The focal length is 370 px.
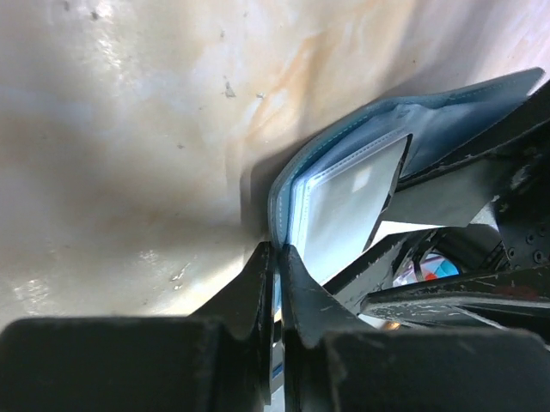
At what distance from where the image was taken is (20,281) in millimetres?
83

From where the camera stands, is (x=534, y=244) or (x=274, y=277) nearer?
(x=274, y=277)

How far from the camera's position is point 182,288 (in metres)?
0.135

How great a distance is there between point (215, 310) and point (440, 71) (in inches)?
6.26

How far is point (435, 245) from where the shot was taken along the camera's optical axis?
1.429ft

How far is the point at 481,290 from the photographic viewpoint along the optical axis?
0.133m

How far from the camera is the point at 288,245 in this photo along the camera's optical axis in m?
0.137

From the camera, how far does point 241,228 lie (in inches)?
5.41

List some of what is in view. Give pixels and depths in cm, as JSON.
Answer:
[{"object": "card holder", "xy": [465, 107], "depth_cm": 16.7}]

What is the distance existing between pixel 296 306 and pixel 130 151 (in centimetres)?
5.1

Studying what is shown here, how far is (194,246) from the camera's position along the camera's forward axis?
0.405 ft

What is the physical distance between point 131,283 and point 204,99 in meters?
0.060

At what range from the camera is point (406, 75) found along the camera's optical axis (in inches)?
6.08

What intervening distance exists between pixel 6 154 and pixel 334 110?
3.89 inches

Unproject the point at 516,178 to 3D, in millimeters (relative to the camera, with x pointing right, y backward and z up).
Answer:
(112, -172, 13)

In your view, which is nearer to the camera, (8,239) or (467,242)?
(8,239)

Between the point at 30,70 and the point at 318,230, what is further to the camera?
the point at 318,230

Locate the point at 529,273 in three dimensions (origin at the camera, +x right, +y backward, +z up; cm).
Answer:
(8.7, -12.6, -2.3)
